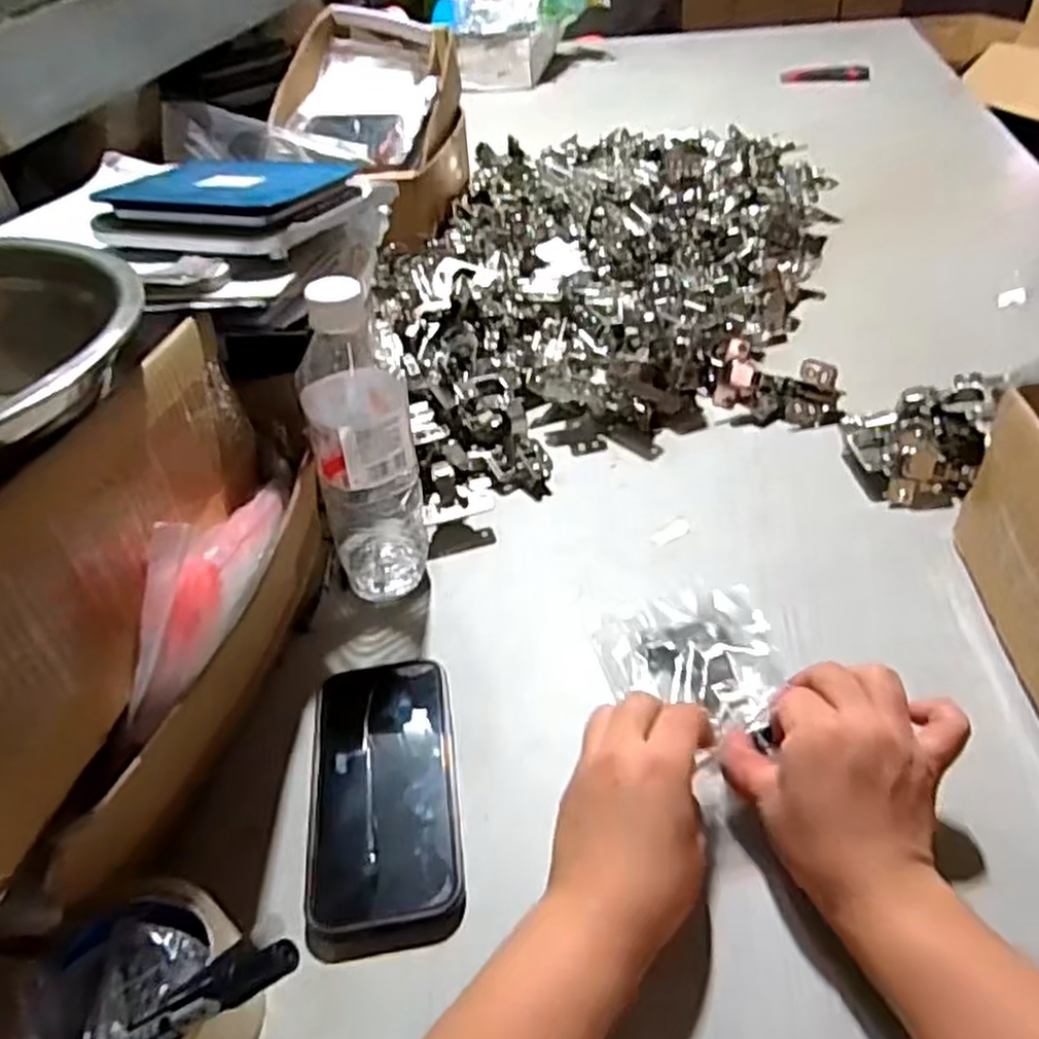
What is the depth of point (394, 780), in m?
0.45
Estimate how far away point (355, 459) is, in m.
0.49
